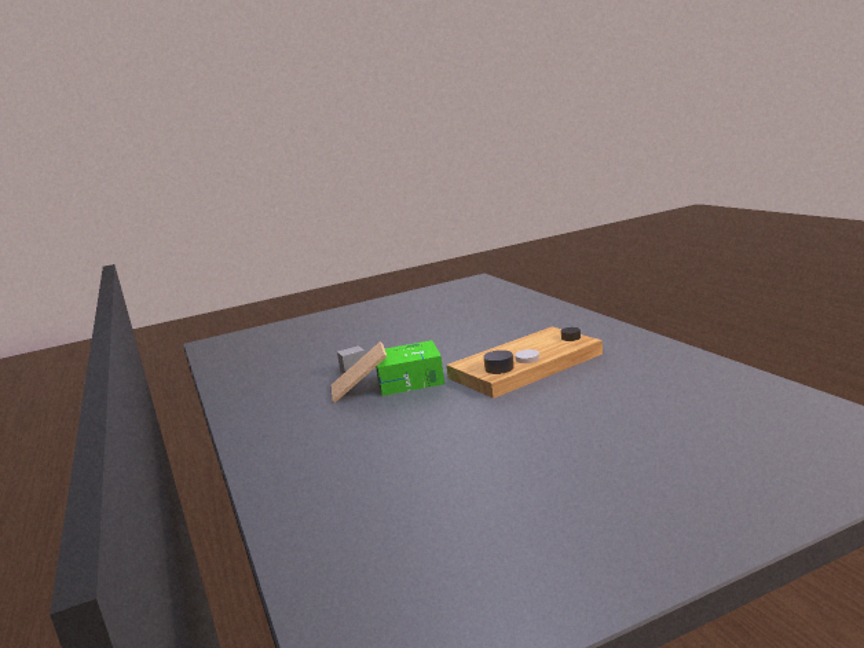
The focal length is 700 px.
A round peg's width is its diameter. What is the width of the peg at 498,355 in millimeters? 40 mm
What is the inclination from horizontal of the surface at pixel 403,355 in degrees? 1°
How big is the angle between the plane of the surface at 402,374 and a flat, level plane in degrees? 90°
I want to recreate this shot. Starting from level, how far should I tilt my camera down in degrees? 17°
